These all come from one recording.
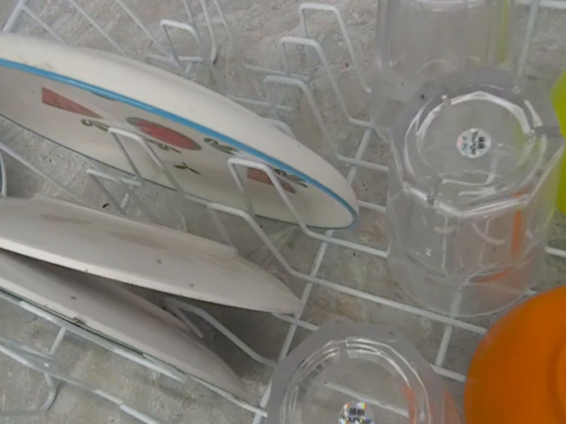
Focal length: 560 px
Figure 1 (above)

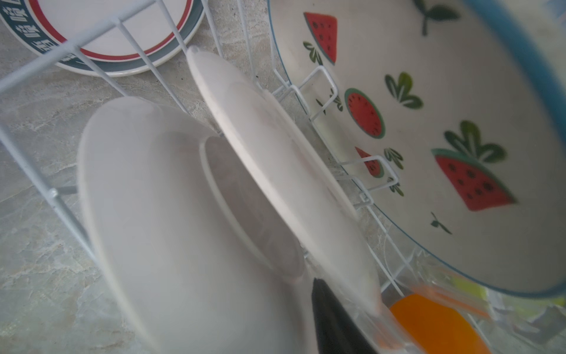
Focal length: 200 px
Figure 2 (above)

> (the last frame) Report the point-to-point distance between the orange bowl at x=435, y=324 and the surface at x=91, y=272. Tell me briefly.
Straight line: 33.4 cm.
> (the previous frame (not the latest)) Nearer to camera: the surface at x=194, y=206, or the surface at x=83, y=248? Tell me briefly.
The surface at x=83, y=248 is the nearer one.
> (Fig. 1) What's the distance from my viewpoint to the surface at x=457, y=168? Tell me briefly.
About 22.8 cm.
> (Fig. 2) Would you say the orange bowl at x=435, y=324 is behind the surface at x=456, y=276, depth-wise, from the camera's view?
yes
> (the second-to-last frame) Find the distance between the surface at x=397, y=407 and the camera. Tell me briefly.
Looks like 19.0 cm.
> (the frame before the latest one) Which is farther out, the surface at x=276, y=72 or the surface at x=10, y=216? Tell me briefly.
The surface at x=276, y=72 is further.
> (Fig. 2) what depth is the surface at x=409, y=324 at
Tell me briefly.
Somewhere near 18.8 cm.
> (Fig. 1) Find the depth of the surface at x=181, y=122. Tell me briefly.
19.1 cm.
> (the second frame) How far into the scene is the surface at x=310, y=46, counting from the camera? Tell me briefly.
It's about 14.6 cm away.
